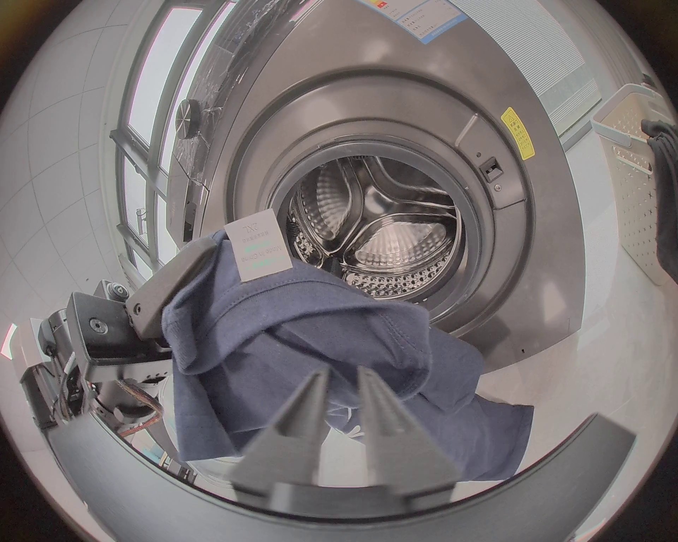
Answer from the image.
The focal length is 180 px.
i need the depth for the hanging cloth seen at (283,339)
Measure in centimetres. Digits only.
9.0
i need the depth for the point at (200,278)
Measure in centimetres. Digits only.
8.8
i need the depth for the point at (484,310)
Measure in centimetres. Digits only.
24.7
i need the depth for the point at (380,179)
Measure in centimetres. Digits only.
42.8
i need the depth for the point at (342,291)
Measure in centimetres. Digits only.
9.6
